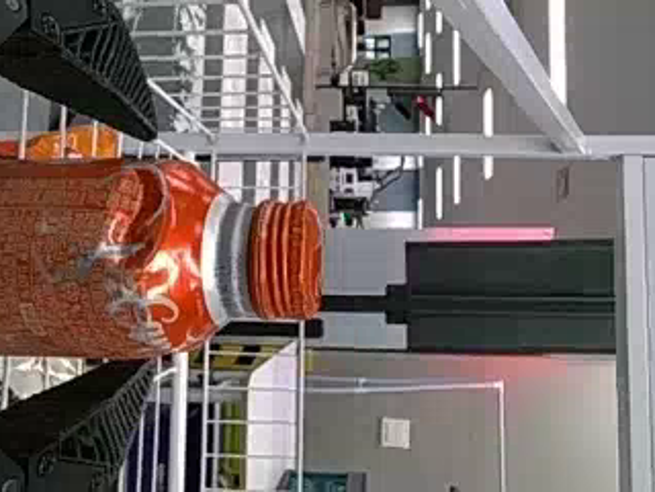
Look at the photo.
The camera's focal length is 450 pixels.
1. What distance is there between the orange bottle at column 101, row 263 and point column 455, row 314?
124.8 centimetres
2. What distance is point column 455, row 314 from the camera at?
127.3 centimetres
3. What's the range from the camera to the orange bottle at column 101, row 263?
11.6 centimetres
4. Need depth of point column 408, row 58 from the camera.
882.9 centimetres
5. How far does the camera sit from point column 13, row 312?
12.0 centimetres
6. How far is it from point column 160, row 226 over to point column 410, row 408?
197.0 centimetres
